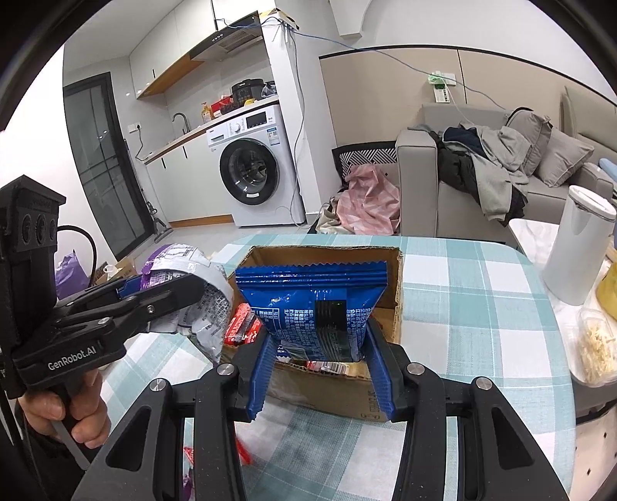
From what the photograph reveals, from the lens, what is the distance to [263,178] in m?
1.54

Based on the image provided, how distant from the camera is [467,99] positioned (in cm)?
106.9

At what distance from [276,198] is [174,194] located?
1284 millimetres

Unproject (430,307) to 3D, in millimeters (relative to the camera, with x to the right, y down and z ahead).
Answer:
(151, 55, 295)

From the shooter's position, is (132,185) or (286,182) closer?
(286,182)

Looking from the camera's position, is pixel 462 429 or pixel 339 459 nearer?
pixel 462 429

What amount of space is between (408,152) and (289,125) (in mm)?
733

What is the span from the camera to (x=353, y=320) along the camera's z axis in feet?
0.30

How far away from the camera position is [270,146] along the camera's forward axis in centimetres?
128.8

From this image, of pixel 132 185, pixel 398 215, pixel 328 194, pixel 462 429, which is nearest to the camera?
pixel 462 429

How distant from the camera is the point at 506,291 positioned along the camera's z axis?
275 mm

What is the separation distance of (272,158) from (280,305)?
1424mm

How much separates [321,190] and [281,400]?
1.40 meters

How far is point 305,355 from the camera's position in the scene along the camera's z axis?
121 mm

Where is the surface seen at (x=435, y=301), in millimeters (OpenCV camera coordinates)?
(162, 48, 300)

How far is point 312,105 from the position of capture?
1.25 meters

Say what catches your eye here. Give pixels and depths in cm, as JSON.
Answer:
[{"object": "purple packet", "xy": [185, 269], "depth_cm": 13.6}, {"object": "blue packet", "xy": [314, 304], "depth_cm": 9.4}, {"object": "box", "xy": [397, 292], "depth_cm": 19.0}]

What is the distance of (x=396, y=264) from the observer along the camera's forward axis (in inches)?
9.79
